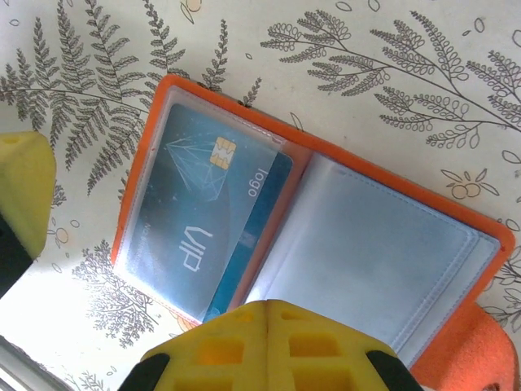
Estimate the blue card near column 212, row 169's real width, not how big it looks in the image. I need it in metres. Number only.
Answer: 0.048
Estimate how far the blue card near column 212, row 169 lies from the orange square folding wallet near column 245, row 209 in the physical scene. I need it in metres. Number only.
Answer: 0.021
If I'm looking through this camera, how far away is the orange square folding wallet? I need it in metres. Number only.
Answer: 0.126
